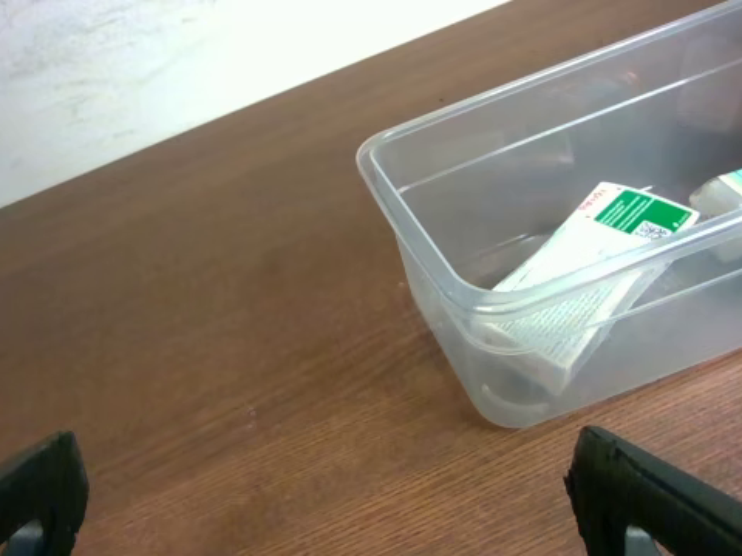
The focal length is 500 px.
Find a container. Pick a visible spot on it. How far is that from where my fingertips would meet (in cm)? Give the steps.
Where the fingertips would meet: pixel (327, 456), depth ≈ 9.5 cm
Container: pixel (637, 116), depth ≈ 27.8 cm
Forward = object depth - fingertip depth = 27.8 - 9.5 = 18.3 cm
Right of the fingertips ≈ 17.2 cm
Down from the fingertips ≈ -12.5 cm
Straight-line distance = √(forward² + right² + down²) = √(18.3² + 17.2² + (-12.5)²) = 28.1 cm
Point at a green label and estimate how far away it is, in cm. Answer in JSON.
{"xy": [645, 216], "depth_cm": 25.6}
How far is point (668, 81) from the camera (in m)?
0.270
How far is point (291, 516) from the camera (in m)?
0.226
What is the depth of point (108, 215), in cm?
47.1
